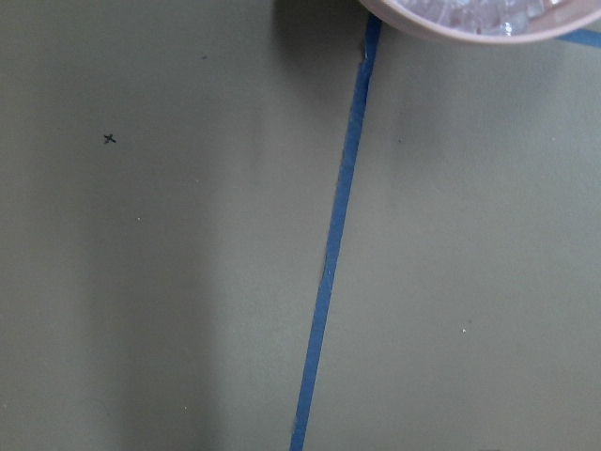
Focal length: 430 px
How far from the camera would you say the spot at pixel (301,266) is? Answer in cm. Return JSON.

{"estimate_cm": 31.9}

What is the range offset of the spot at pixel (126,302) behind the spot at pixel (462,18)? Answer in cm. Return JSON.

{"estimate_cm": 7.3}

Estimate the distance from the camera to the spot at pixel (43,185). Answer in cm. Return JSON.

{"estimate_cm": 29.9}

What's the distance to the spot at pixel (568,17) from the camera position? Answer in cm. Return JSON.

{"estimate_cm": 22.1}

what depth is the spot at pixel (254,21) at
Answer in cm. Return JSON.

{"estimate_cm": 29.0}

